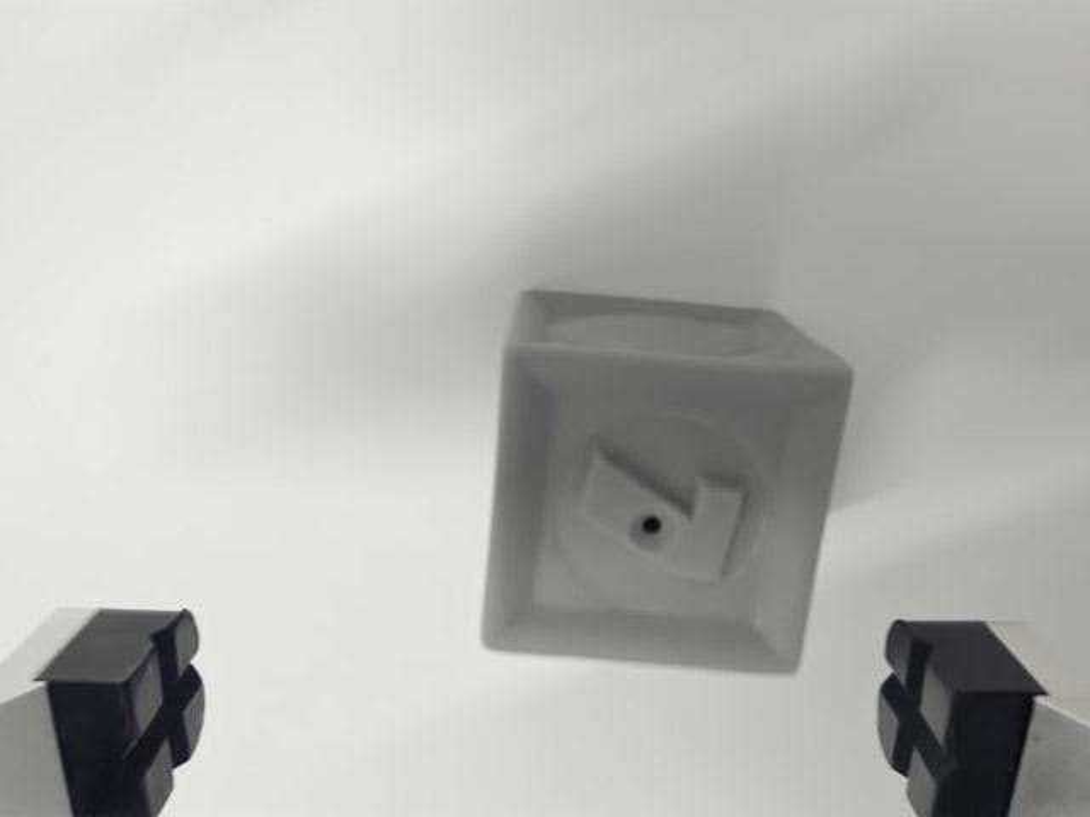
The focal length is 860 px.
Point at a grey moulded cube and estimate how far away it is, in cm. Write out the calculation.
Pixel: (671, 433)
Edge pixels: (498, 468), (828, 497)
Span in the image = sqrt((828 - 498)^2 + (497 - 468)^2) = 331 px
Real span ≈ 5.2 cm
Distance = focal length * real span / span in the image = 860 * 5.2 / 331 = 13.5 cm
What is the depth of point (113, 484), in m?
0.19
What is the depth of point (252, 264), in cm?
17.8
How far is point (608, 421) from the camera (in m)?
0.14
